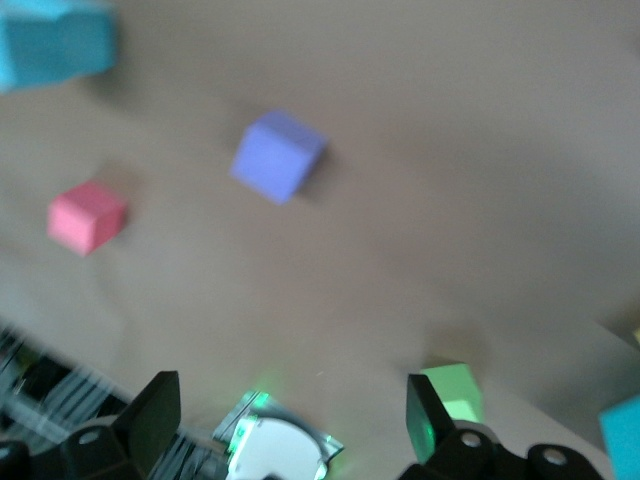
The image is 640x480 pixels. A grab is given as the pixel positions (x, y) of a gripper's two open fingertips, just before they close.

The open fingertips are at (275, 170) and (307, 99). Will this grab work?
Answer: No

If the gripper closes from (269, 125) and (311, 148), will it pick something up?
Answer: No

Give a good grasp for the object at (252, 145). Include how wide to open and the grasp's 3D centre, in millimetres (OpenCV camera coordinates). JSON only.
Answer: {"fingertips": [[249, 126], [311, 184]], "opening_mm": 86, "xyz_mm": [-42, -88, 395]}

